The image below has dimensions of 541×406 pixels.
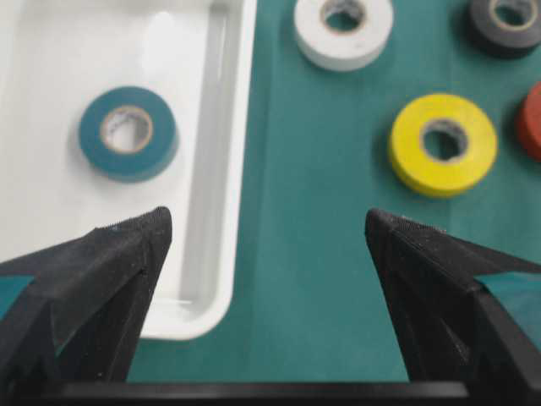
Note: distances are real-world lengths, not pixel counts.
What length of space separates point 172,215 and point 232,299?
0.075 meters

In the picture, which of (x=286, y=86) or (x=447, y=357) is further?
(x=286, y=86)

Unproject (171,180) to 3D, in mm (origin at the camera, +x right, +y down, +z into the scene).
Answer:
(-67, -14, 398)

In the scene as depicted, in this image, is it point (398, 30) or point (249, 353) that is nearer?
point (249, 353)

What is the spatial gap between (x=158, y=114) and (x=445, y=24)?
24.0cm

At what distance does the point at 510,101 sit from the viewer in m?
0.412

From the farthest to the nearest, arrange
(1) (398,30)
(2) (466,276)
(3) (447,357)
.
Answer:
(1) (398,30) > (3) (447,357) > (2) (466,276)

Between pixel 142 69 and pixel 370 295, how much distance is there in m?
0.244

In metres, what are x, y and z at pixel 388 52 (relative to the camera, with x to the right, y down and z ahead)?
(0.100, -0.117, 0.426)

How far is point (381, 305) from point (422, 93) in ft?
0.547

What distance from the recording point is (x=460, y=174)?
0.378 m

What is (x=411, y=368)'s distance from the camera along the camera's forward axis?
131mm

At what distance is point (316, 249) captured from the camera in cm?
38.5

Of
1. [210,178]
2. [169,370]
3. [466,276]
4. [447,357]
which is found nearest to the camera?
[466,276]

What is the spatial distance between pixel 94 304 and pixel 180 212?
287mm

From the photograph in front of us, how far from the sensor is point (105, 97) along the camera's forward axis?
1.298 ft

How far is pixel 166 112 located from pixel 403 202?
0.185 m

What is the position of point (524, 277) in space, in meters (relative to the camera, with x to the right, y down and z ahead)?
(0.050, 0.015, 0.101)

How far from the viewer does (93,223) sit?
0.390 m

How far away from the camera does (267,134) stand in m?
0.409

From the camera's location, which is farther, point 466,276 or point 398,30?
point 398,30

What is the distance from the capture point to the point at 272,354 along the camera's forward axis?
1.197 feet

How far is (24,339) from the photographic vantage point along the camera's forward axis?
0.287 ft
